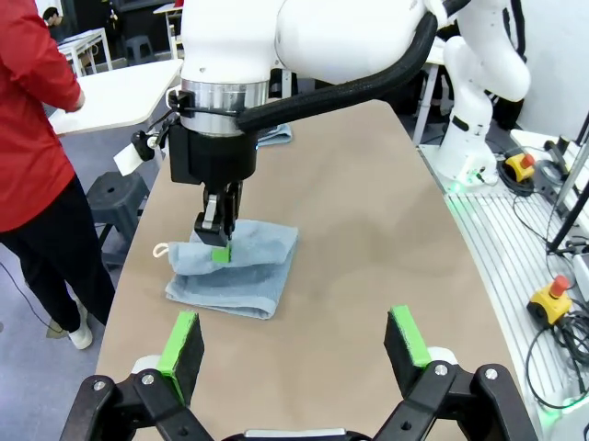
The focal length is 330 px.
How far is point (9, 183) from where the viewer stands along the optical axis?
1.838 ft

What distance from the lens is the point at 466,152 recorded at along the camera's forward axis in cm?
82.3

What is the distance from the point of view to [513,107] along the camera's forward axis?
271.7cm

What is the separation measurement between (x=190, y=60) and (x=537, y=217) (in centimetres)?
100.0

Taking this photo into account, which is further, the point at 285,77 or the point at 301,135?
the point at 285,77

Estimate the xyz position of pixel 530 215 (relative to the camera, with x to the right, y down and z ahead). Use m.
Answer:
(0.709, -0.035, 0.817)

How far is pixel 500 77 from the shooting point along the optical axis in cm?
59.0

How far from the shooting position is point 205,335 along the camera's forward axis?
17.03 inches

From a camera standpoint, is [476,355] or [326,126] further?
[326,126]

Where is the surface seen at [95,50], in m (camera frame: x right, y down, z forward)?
(-2.624, -2.360, 3.452)

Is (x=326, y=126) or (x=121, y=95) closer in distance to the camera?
(x=326, y=126)

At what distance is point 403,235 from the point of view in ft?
1.857

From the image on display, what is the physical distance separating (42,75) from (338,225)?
2.255 feet

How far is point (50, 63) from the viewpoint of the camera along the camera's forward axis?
1.672 ft

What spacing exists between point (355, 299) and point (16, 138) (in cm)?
77.2

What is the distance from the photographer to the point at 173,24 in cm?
331.5

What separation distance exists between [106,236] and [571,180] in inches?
79.07

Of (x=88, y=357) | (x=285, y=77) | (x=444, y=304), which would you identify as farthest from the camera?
(x=285, y=77)

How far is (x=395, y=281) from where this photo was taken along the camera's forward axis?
49.8cm

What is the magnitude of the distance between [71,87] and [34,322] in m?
1.353

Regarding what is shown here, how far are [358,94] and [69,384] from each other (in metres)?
1.585

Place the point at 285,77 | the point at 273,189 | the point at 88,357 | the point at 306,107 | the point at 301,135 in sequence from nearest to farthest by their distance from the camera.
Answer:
the point at 306,107
the point at 273,189
the point at 301,135
the point at 88,357
the point at 285,77

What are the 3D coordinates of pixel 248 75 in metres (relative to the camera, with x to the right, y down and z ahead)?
(-0.040, -0.136, 0.278)
